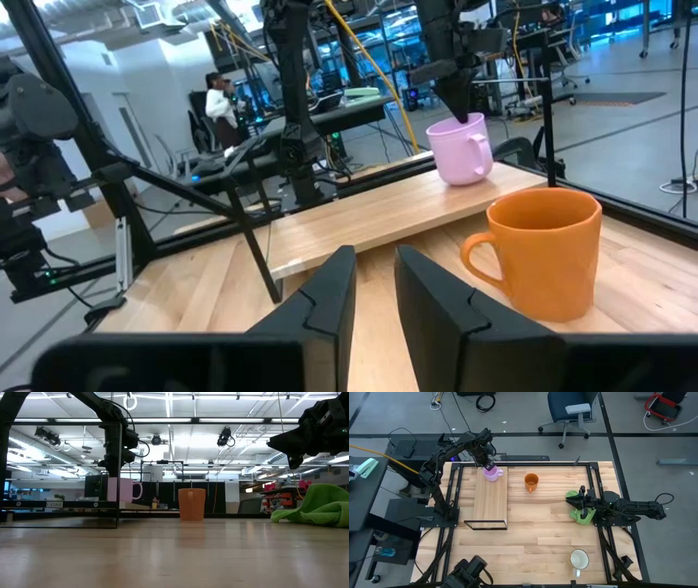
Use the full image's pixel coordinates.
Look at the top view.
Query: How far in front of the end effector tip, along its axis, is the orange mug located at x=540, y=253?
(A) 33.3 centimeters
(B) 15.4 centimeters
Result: B
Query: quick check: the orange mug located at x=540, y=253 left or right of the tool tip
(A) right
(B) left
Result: A
